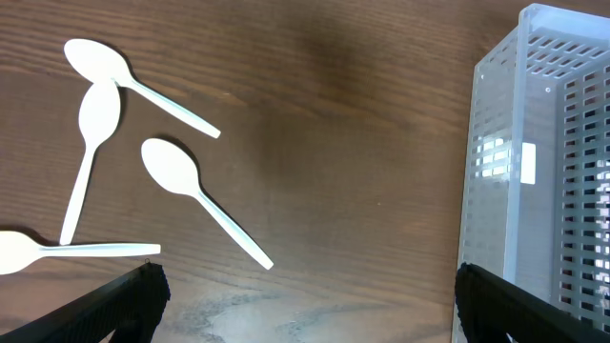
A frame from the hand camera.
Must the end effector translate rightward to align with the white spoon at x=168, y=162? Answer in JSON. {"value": false}
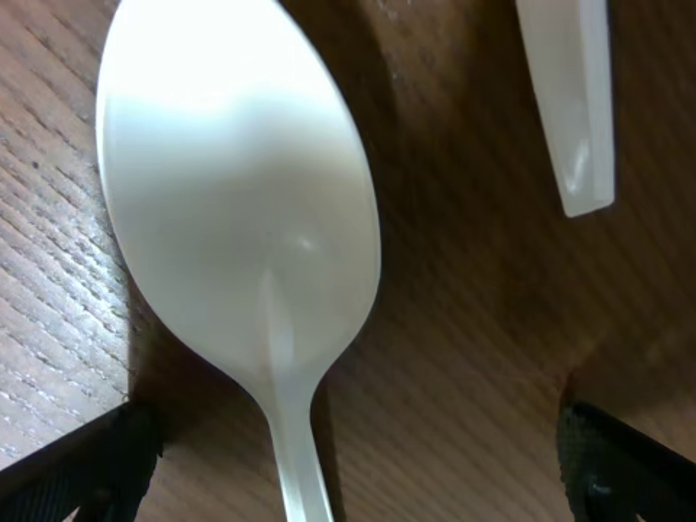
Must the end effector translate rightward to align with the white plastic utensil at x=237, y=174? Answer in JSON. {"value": false}
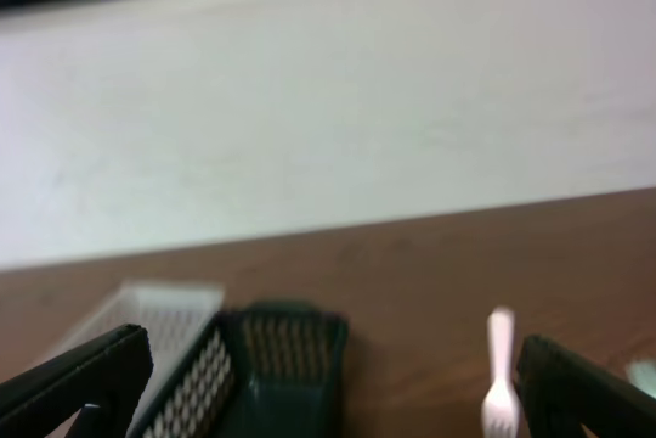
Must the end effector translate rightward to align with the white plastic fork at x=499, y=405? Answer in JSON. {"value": true}
